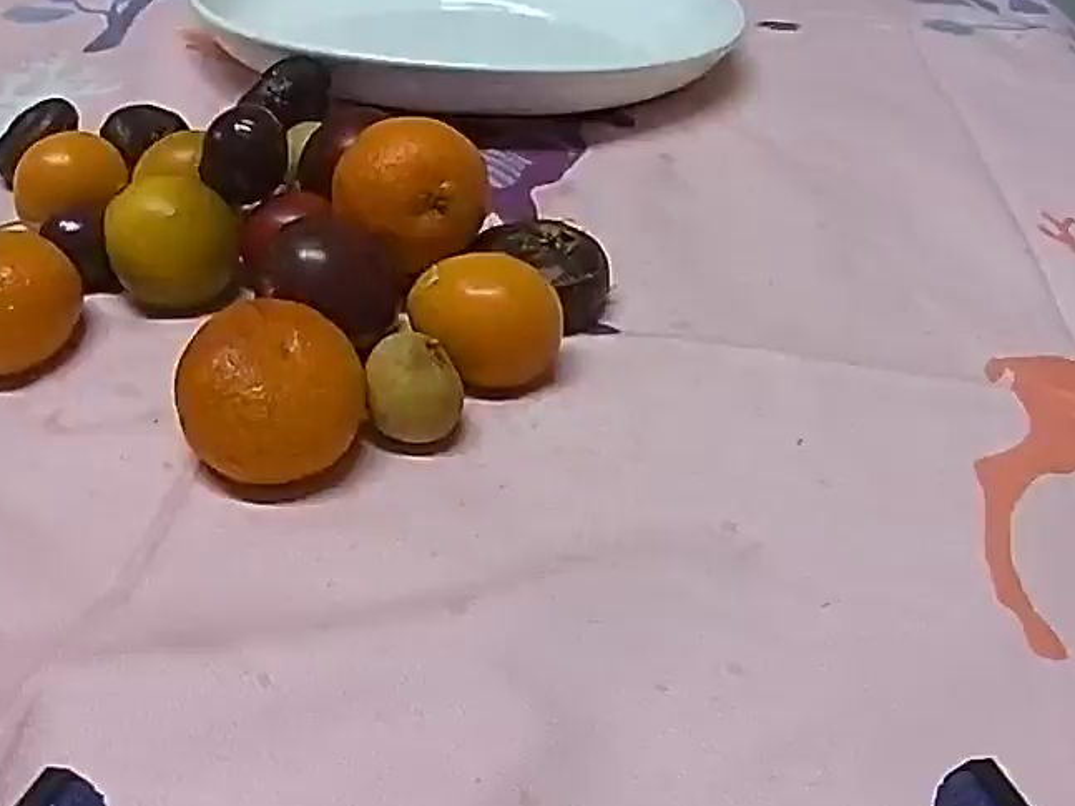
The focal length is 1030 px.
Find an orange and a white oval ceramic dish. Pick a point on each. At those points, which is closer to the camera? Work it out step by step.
Orange: pixel (273, 401), depth ~ 21.5 cm
White oval ceramic dish: pixel (421, 10), depth ~ 47.5 cm
Depths: 21.5 < 47.5
Closer to the camera: orange
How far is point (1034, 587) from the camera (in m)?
0.216
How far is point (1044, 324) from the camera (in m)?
0.304
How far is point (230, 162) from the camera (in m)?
0.275
